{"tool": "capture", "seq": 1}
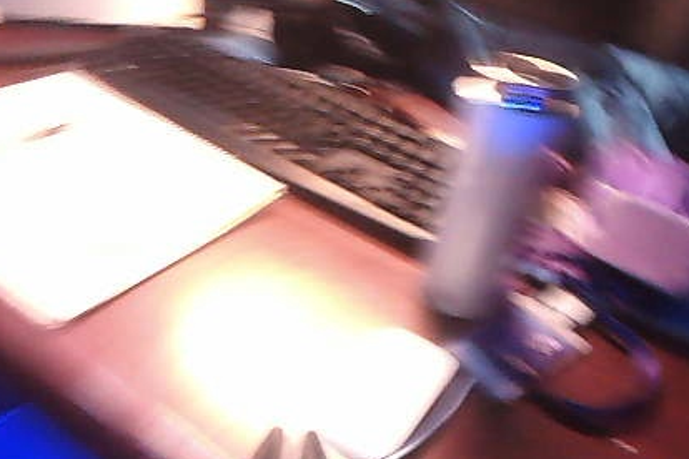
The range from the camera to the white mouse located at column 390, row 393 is 0.481m.
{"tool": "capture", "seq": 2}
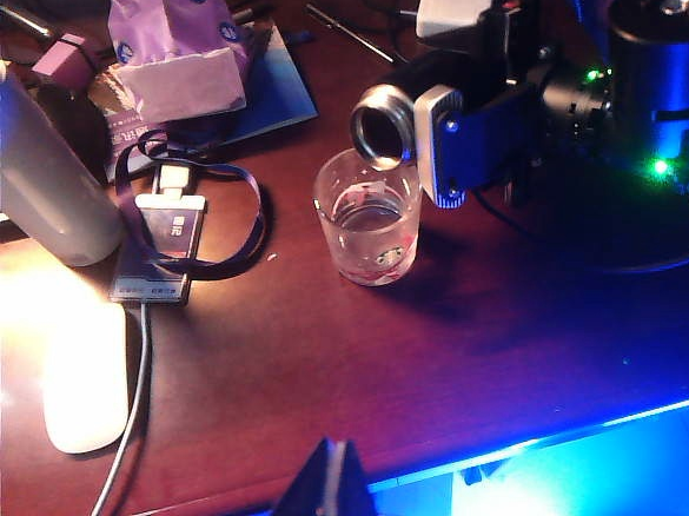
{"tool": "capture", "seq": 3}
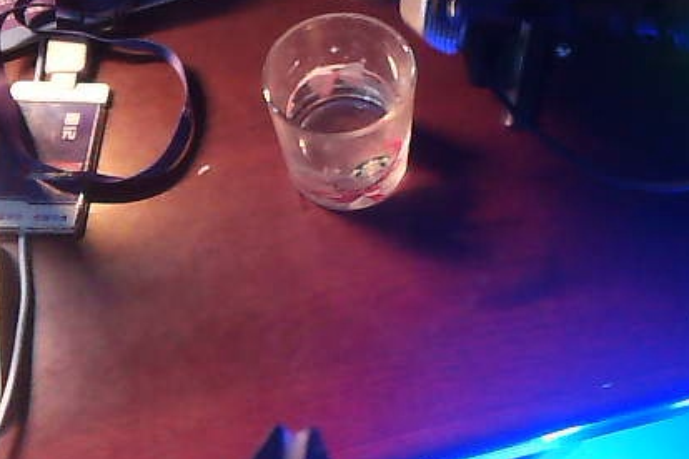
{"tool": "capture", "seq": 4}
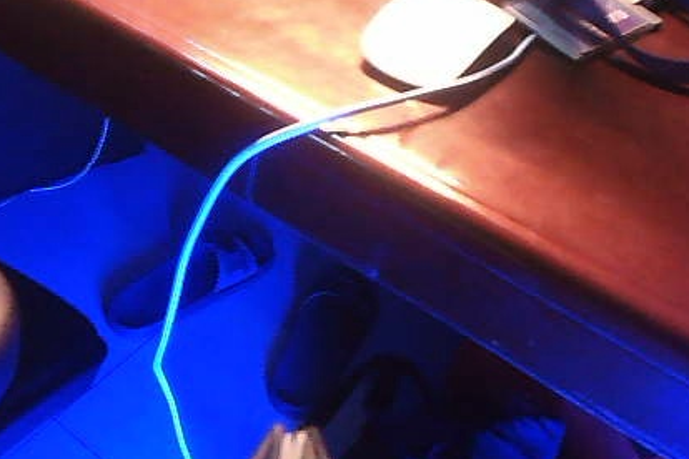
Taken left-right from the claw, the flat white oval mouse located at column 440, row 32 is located 0.045m right.
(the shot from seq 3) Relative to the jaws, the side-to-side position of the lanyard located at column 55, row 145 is 0.185m left.
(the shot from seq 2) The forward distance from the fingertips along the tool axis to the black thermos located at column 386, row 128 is 0.256m.
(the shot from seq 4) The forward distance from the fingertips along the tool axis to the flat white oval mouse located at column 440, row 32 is 0.318m.
